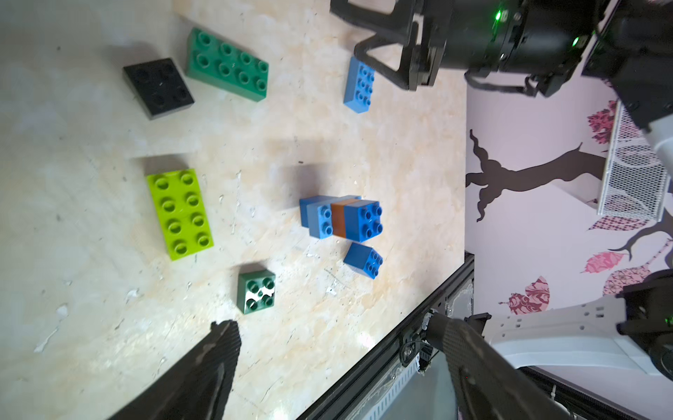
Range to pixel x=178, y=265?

7.9 inches

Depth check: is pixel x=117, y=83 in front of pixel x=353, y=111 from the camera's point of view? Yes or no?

Yes

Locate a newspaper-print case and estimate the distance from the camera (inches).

I don't see any newspaper-print case in this image.

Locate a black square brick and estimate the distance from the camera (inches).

x=158, y=88, 6.6 inches

